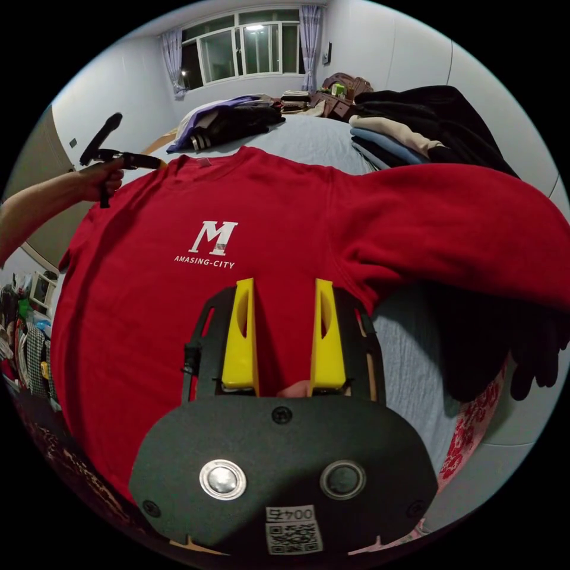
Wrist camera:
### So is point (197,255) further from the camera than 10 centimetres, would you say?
Yes.

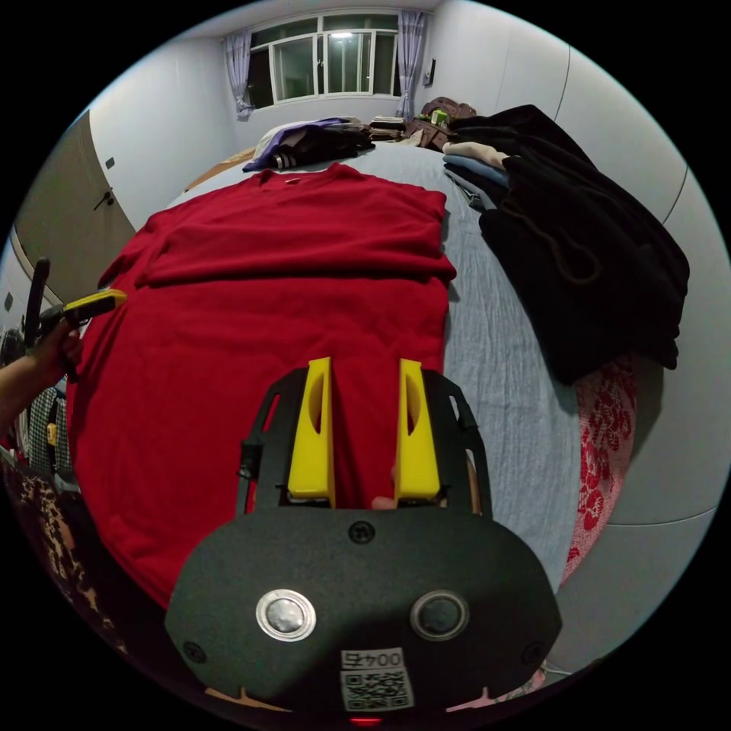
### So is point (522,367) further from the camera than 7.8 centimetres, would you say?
Yes.

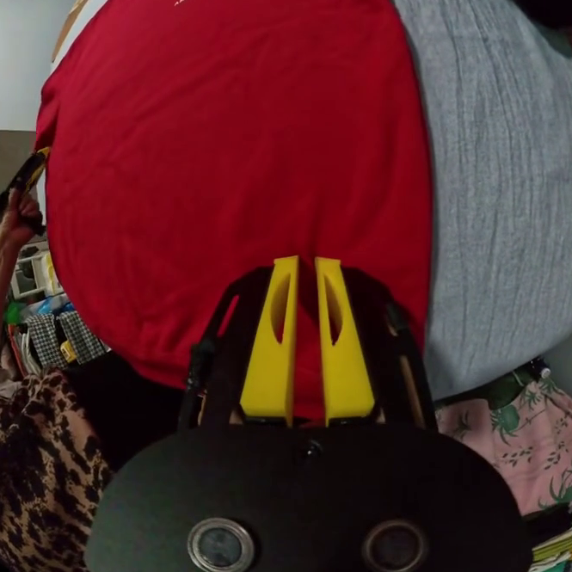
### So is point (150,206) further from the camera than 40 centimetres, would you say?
No.

